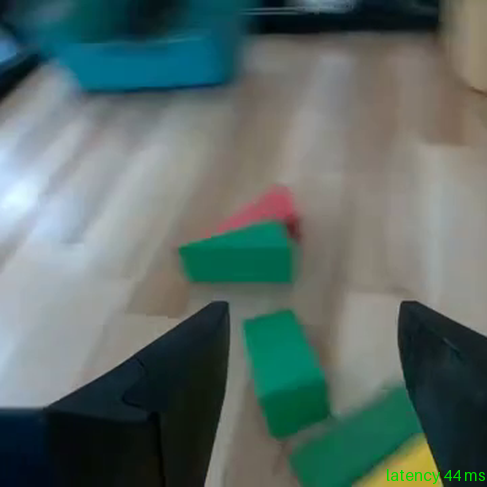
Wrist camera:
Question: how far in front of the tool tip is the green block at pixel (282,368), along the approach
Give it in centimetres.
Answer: About 7.2 centimeters

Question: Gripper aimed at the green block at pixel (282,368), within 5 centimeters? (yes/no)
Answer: No

